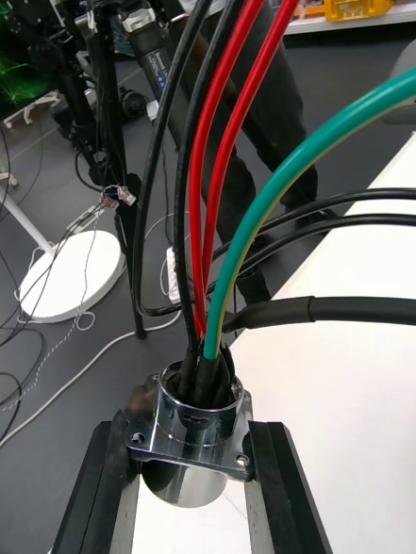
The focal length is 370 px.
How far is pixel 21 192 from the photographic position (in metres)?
2.668

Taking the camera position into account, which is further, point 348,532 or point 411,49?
point 411,49

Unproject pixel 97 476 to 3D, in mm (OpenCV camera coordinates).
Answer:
(-24, 43, 79)

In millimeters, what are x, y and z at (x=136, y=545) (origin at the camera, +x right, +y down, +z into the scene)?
(-55, 208, 287)

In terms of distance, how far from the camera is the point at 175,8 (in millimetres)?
615

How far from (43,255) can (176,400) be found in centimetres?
206.8

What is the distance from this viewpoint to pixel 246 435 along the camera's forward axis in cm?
9.6

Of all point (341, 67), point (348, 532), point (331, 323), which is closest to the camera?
point (348, 532)

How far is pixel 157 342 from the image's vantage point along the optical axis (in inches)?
55.38

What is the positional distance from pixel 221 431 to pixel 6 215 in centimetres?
291.5

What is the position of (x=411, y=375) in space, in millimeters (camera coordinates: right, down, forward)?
(165, 80, 303)

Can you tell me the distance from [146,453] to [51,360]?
1580 mm

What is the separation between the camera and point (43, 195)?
2506 mm

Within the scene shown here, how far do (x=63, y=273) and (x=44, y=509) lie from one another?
1.009m

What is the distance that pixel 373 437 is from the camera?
283 millimetres

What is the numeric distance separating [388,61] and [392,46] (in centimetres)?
20.3

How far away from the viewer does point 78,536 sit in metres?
0.067

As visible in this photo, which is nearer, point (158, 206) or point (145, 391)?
point (145, 391)

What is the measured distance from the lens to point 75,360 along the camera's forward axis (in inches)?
57.93

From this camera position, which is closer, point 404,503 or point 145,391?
point 145,391

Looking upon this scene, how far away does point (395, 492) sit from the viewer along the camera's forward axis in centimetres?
25.6

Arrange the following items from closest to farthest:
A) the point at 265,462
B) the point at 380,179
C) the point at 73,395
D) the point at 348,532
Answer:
the point at 265,462 < the point at 348,532 < the point at 380,179 < the point at 73,395

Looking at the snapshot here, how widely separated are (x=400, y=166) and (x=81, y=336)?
54.32 inches
